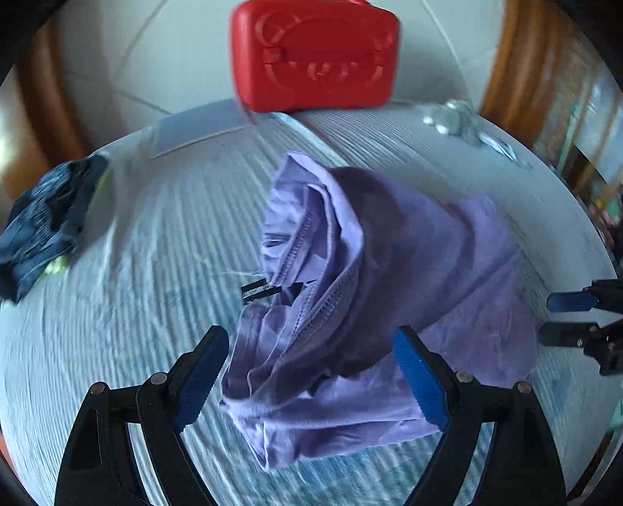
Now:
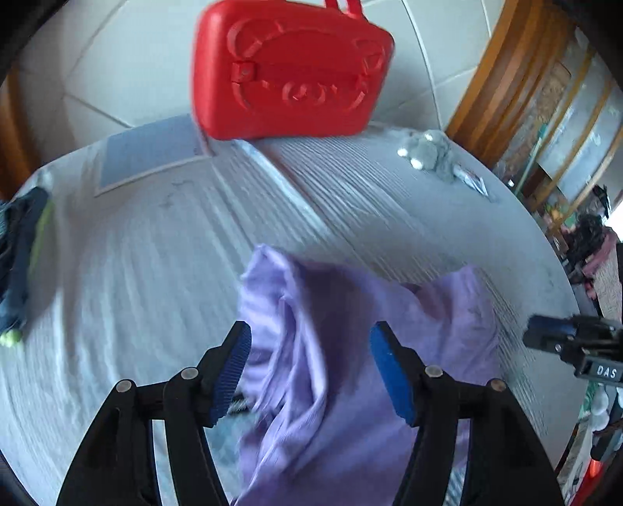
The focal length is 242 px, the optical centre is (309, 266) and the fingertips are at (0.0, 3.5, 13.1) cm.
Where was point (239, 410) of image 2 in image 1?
[259, 292]
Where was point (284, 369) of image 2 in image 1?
[304, 242]
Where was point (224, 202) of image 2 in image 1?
[263, 153]
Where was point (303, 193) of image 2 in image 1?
[332, 146]
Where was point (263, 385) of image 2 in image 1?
[281, 258]
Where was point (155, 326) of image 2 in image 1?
[196, 235]
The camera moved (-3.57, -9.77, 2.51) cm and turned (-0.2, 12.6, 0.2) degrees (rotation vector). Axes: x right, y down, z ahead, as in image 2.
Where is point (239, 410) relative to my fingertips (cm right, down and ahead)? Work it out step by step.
In image 1: (259, 292)
Lens distortion: too large to triangulate
Depth ~ 16.7 cm
Right of the camera ~ -5.8 cm
Down from the camera ~ 11.8 cm
Offset = (right, down, depth) - fingertips = (-5.8, 11.8, 16.7) - (0.0, 3.5, 13.1) = (-5.8, 8.3, 3.6) cm
If I closed now, would that point be between the fingertips? no
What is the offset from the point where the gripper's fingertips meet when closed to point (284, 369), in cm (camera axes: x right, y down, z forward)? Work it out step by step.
In image 1: (304, 242)
Lens distortion: small
Corrected for the turn = (304, 242) rotated by (0.2, -12.6, -0.2) degrees = (250, 241)
Parallax in y = 241 - 369 = -128 px
Pixels from centre = 241 - 266 = -25 px
Depth = (focal length * move down - pixels from centre * move ahead) / parallax = (242 * (-9.77) - (-25) * 2.51) / (-128) = (-2364.34 - (-62.75)) / (-128) = -2301.59 / (-128) = 18.0 cm
Right of the camera ~ -2.0 cm
Down from the camera ~ 8.3 cm
Offset = (right, down, depth) - fingertips = (-2.0, 8.3, 18.0) - (0.0, 3.5, 13.1) = (-2.0, 4.8, 4.9) cm
If I closed now, would that point be between the fingertips? no
